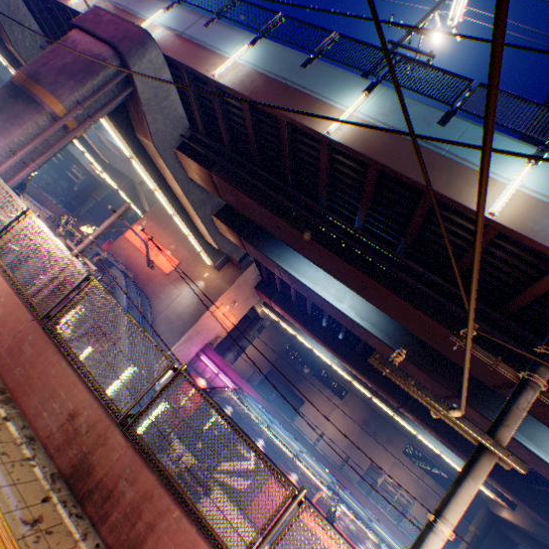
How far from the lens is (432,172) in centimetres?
857

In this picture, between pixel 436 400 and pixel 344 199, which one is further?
pixel 344 199

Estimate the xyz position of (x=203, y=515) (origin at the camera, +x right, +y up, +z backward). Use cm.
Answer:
(-93, -315, -400)

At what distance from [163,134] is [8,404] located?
500 inches

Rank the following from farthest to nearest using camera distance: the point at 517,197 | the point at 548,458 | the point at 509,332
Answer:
the point at 548,458 → the point at 509,332 → the point at 517,197

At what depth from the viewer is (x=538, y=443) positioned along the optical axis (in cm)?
1281

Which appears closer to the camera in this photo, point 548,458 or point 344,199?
point 344,199

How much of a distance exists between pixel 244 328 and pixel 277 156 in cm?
2899

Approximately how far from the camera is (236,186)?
548 inches

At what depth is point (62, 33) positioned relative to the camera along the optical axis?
19.0 meters

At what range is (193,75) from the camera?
12.9m

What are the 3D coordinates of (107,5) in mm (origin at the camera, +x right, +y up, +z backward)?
(-7617, 12243, -15038)

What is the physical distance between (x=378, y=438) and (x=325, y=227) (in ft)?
131

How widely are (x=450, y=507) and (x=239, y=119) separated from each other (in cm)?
1335

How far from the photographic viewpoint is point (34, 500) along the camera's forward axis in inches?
153

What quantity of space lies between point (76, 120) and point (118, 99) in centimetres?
175

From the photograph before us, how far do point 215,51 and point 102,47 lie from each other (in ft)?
13.8

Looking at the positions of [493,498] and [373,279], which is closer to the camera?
[373,279]

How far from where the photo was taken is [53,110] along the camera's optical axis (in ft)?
37.4

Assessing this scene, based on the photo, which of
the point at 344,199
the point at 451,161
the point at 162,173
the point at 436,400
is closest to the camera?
the point at 436,400

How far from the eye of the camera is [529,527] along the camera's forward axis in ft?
71.6

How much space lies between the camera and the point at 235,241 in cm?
2119

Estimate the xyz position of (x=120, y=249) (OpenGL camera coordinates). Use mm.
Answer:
(-14472, 2278, -29962)
